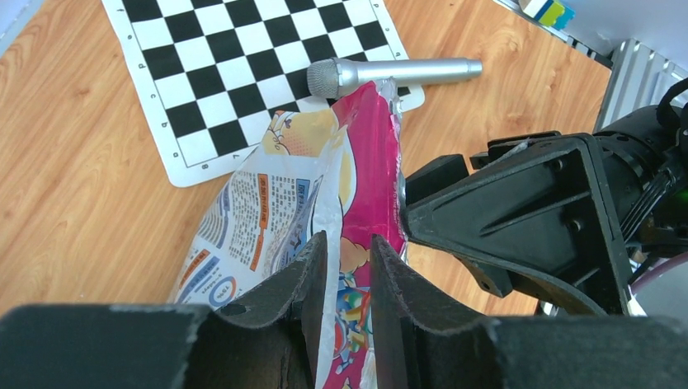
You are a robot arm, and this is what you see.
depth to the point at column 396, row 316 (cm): 7.1
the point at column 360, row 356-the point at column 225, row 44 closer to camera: point at column 360, row 356
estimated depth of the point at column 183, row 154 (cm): 41.4
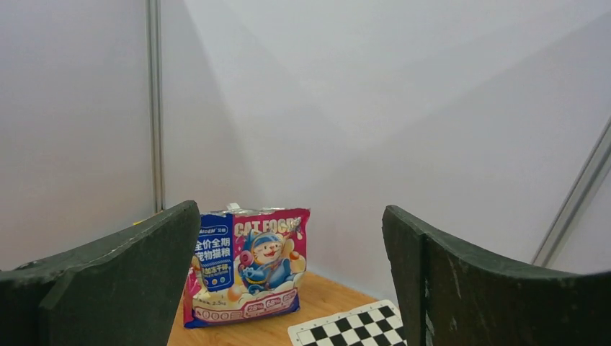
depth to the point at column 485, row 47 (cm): 66.3
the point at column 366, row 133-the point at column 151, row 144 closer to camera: point at column 366, row 133
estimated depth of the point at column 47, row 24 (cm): 72.9
